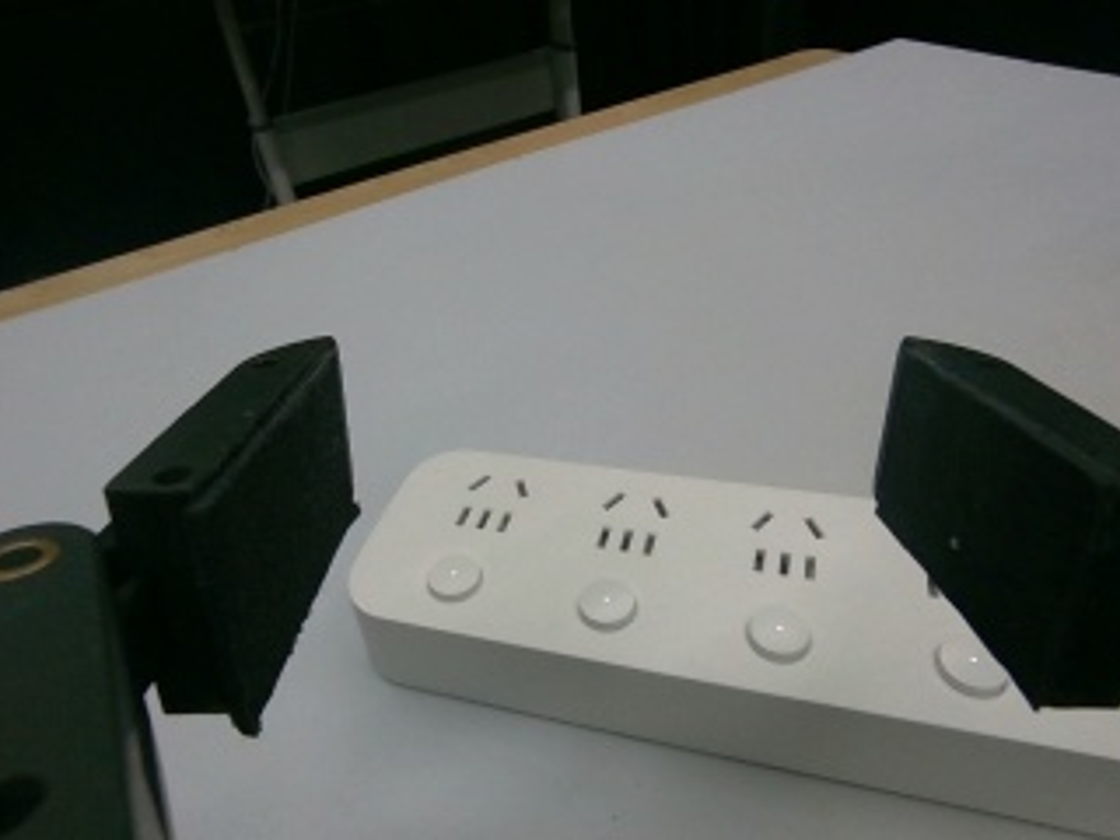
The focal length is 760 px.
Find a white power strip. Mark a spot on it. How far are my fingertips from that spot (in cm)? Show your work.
Where the fingertips would meet: pixel (597, 387), depth ≈ 10.8 cm
White power strip: pixel (708, 617), depth ≈ 18.9 cm
Forward = object depth - fingertip depth = 18.9 - 10.8 = 8.1 cm
Right of the fingertips ≈ 3.1 cm
Down from the fingertips ≈ 5.4 cm
Total distance = √(forward² + right² + down²) = √(8.1² + 3.1² + 5.4²) = 10.2 cm
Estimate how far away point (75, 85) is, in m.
1.430
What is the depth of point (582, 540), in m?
0.213
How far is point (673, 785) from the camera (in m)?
0.186
